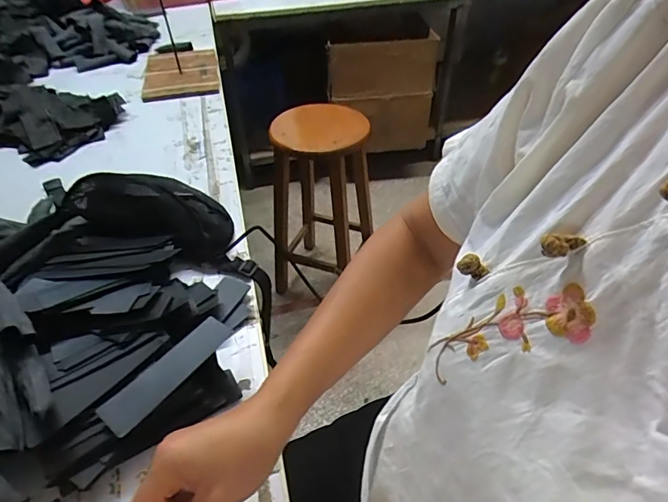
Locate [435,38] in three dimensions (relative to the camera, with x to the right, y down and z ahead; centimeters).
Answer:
(40.1, -83.6, 179.3)

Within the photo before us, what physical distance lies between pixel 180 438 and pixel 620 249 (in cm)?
28.8

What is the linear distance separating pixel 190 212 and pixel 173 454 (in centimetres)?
43.3

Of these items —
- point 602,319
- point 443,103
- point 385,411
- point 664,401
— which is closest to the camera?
point 664,401

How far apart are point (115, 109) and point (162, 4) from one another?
601 millimetres

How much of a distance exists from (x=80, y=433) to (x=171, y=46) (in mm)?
1106

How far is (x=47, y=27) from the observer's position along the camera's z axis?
109.1 cm

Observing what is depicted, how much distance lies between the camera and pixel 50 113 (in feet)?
2.920

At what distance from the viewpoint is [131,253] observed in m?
0.622

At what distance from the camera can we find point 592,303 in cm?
20.6

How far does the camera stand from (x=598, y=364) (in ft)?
0.673

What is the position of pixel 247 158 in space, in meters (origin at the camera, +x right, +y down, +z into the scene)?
(-0.380, -0.406, 1.994)

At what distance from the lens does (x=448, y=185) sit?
1.169 ft

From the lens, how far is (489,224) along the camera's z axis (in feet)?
0.971

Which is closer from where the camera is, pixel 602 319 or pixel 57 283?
pixel 602 319

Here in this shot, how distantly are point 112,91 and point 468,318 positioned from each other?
1047 mm

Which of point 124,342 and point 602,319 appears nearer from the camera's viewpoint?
point 602,319

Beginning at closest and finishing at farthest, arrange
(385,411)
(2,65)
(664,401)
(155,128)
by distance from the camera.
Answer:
(664,401) → (385,411) → (155,128) → (2,65)

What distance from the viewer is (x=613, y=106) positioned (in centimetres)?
22.4

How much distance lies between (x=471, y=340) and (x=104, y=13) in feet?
4.133

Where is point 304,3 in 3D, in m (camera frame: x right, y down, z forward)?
(-0.092, -0.763, 1.402)

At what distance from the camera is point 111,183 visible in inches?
27.31

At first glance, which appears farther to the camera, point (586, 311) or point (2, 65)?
point (2, 65)
